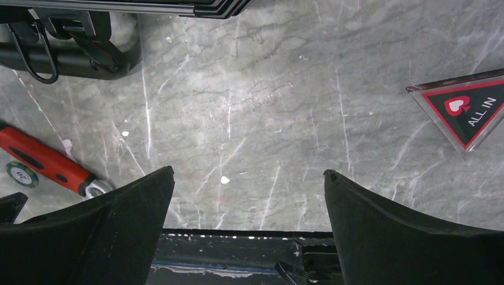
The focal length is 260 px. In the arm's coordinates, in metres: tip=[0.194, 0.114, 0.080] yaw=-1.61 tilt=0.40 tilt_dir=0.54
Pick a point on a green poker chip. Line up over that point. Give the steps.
Green poker chip: pixel (23, 175)
Where the gripper would land: (270, 119)
Gap right in the image: about -0.306 m
Gap up in the image: about -0.106 m
Image right, in the arm's axes = (cos(yaw), sin(yaw)) = (cos(-1.61), sin(-1.61)) = (-0.039, -0.999)
Image up, in the arm's axes = (-sin(yaw), cos(yaw)) = (0.999, -0.039)
Move = gap right * image right + gap up * image up = -0.306 * (-0.039, -0.999) + (-0.106) * (0.999, -0.039) = (-0.094, 0.310) m
New position = tip + move = (0.194, 0.114) + (-0.094, 0.310) = (0.100, 0.424) m
Distance to move = sqrt((-0.094)^2 + 0.310^2) = 0.324 m
Lined up before the move (within 0.02 m)? 0.324 >= 0.02, so no
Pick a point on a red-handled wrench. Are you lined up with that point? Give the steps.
Red-handled wrench: pixel (44, 160)
Where the gripper would land: (270, 119)
Gap right in the image: about -0.238 m
Gap up in the image: about -0.064 m
Image right, in the arm's axes = (cos(yaw), sin(yaw)) = (cos(-1.61), sin(-1.61)) = (-0.039, -0.999)
Image up, in the arm's axes = (-sin(yaw), cos(yaw)) = (0.999, -0.039)
Move = gap right * image right + gap up * image up = -0.238 * (-0.039, -0.999) + (-0.064) * (0.999, -0.039) = (-0.055, 0.240) m
New position = tip + move = (0.194, 0.114) + (-0.055, 0.240) = (0.139, 0.354) m
Distance to move = sqrt((-0.055)^2 + 0.240^2) = 0.246 m
Lined up (within 0.02 m)? 0.246 >= 0.02, so no
